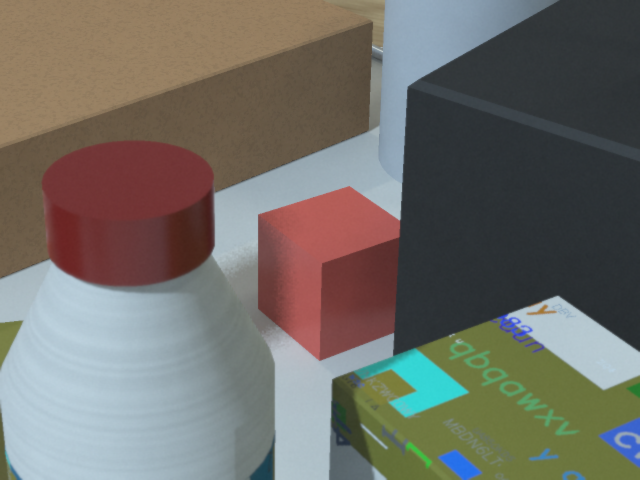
[request] Is the bottle seen at (x=136, y=332) further back in the scene than the cube seen at (x=329, y=271)? (Y/N)
[reply] N
[request] What depth does the camera see the surface at (x=306, y=66) at (cm)? Roughly is fine. Tell me briefly.
[reply] Roughly 54 cm.
[request] The cube seen at (x=329, y=271) and the bottle seen at (x=136, y=332): distance (cm)? Roughly is fine. Answer in a sentence.
[reply] It's about 18 cm.
